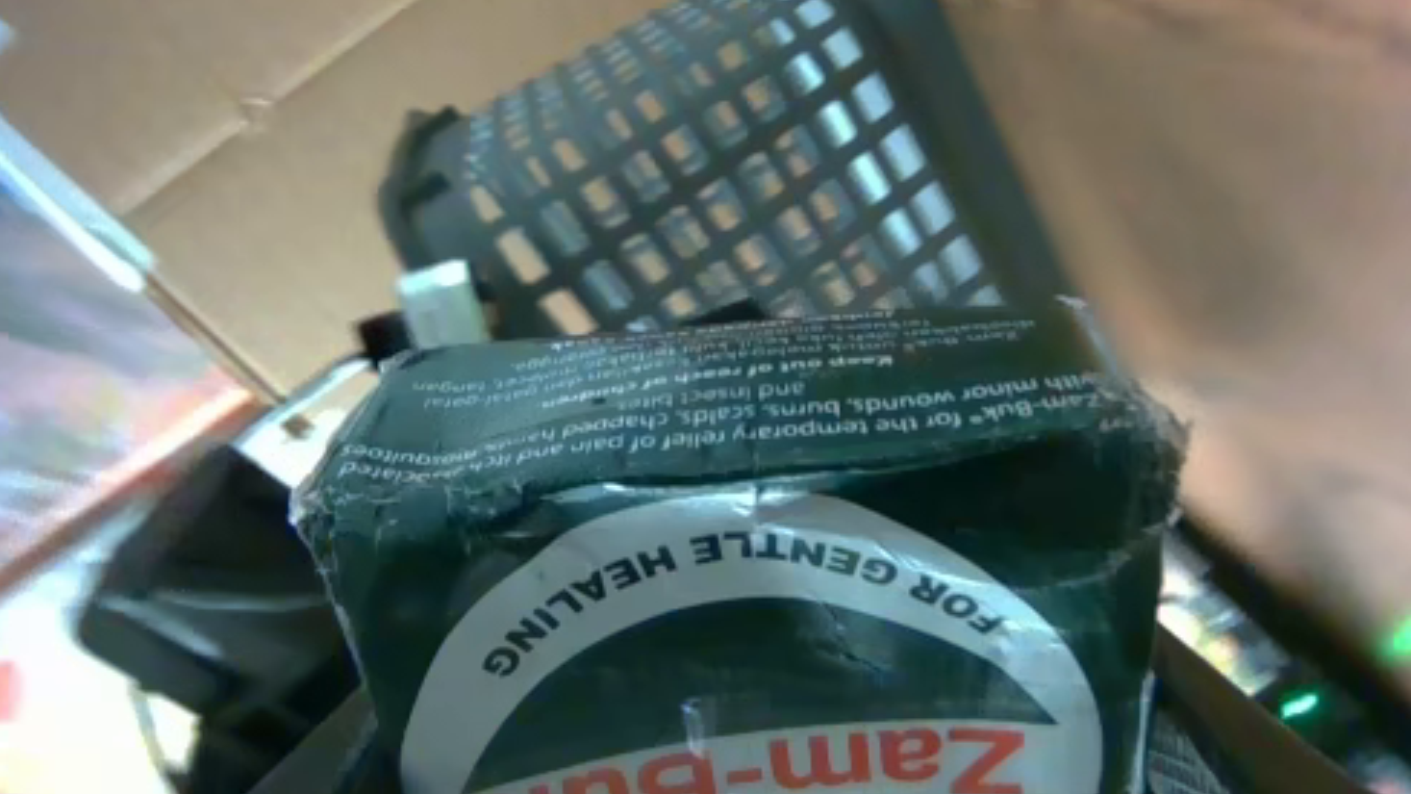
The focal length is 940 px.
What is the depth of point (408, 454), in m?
0.067
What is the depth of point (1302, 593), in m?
0.515
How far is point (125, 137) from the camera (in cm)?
77.9
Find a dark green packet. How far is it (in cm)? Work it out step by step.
Position in the image: (737, 561)
Edge pixels: (330, 584), (1158, 584)
Apparent span = 1158 - 330 = 828 px
True span ≈ 5.7 cm
Distance = focal length · true span / apparent span = 940 · 5.7 / 828 = 6.5 cm
